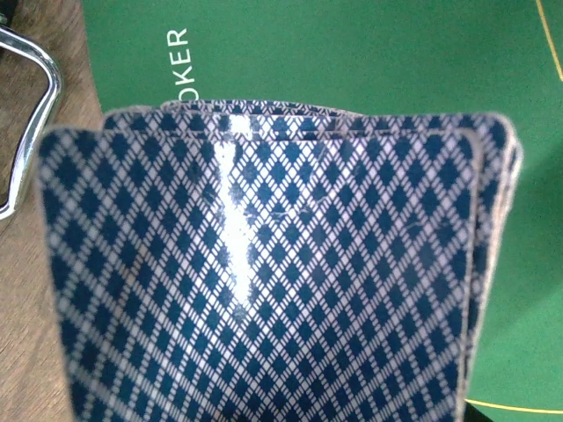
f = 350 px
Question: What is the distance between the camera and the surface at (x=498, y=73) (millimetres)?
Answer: Seen from the camera, the surface at (x=498, y=73) lies at a depth of 159 millimetres.

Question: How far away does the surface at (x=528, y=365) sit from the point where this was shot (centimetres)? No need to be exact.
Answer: The distance between the lens and the surface at (x=528, y=365) is 19 centimetres.

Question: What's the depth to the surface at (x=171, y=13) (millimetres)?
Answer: The camera is separated from the surface at (x=171, y=13) by 168 millimetres.

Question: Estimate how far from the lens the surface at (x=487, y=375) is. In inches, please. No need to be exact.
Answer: The range from the camera to the surface at (x=487, y=375) is 8 inches.

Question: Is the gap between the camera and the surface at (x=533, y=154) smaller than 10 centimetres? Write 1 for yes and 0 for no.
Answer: 0

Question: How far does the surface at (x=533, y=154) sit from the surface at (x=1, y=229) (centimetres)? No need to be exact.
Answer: The surface at (x=1, y=229) and the surface at (x=533, y=154) are 30 centimetres apart.

